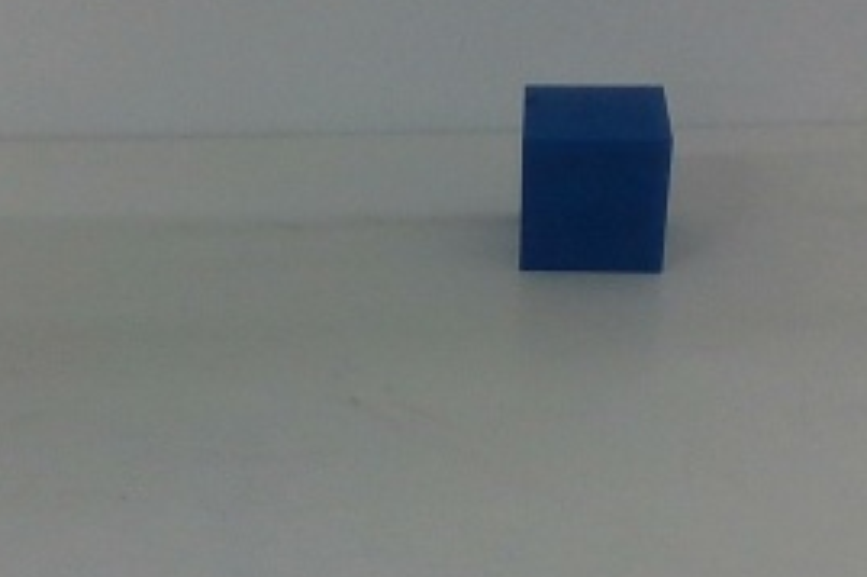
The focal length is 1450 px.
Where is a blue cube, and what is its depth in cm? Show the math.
Position in the image: (594, 178)
Endpoints: (596, 85), (596, 272)
Apparent size = 272 - 85 = 187 px
Real size: about 6.9 cm
Distance from the camera = focal length * real size / apparent size = 1450 * 6.9 / 187 = 53.5 cm
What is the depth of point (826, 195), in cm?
57.3
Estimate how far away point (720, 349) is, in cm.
46.7
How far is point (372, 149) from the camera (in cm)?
63.1
